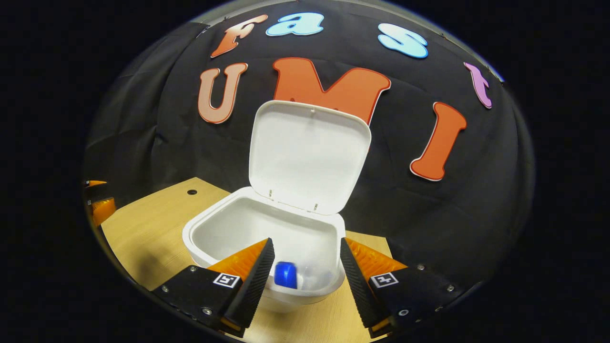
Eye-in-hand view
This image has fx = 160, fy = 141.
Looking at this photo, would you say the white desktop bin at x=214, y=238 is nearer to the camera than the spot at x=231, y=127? yes
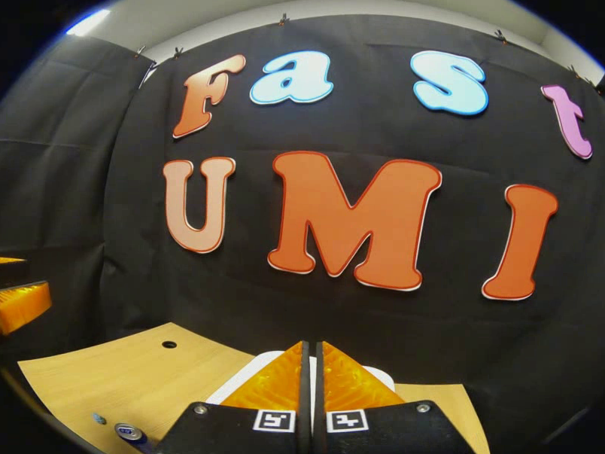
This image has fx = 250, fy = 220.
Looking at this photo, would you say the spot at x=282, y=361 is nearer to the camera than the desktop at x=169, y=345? yes
